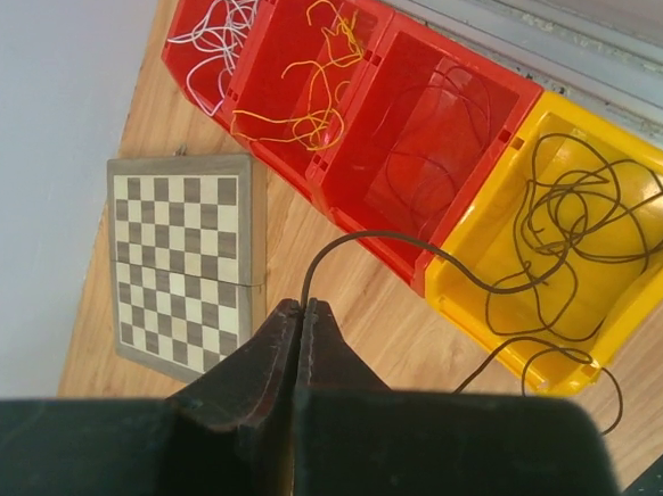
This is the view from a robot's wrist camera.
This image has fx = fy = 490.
The chessboard has a depth from the camera of 59.3 centimeters.
Side to side, the width of the yellow bin is about 11.6 centimeters.
Between the chessboard @ (186,206) and the yellow bin @ (632,231), the distance is 45.9 centimeters.
